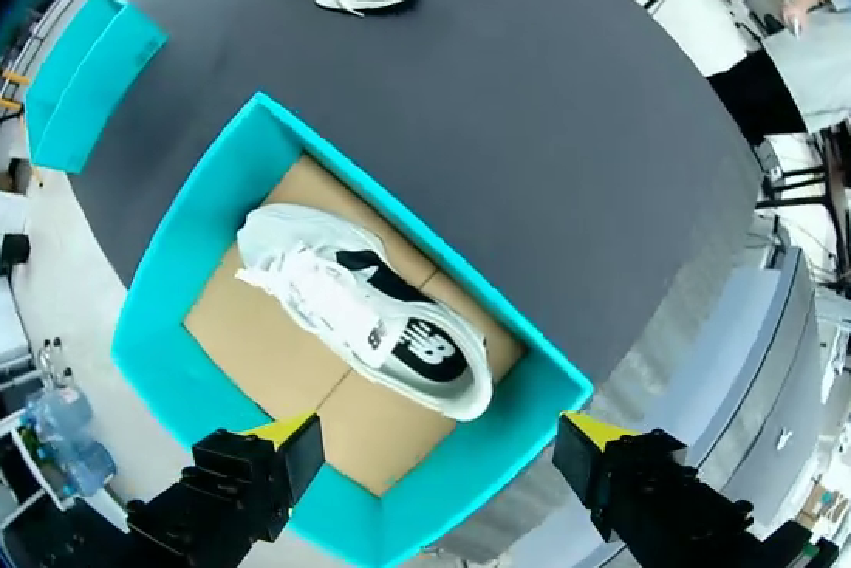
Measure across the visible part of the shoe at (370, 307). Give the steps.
Physical size: about 8.5 cm
Edge pixels: (336, 351), (396, 275)
Size in pixels = sqrt((396 - 336)^2 + (351 - 275)^2) = 97 px
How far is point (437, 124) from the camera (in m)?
0.348
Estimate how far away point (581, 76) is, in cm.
36.0
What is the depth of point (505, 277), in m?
0.375
